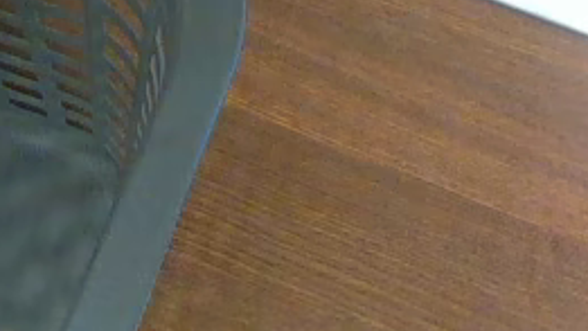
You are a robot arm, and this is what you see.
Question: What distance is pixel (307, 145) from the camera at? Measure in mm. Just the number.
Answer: 493

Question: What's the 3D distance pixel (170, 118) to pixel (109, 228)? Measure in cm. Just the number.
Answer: 3.4

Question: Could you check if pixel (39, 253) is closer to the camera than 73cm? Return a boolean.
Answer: True

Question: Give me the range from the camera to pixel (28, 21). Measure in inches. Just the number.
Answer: 12.5

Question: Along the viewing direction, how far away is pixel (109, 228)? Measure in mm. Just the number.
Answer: 179

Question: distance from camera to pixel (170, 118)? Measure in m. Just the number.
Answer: 0.194

